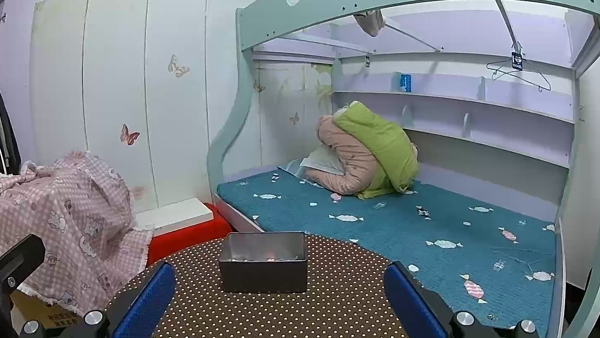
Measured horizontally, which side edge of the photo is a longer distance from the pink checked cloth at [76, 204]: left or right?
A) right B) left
A
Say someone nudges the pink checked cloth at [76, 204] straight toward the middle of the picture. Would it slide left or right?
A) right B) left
A
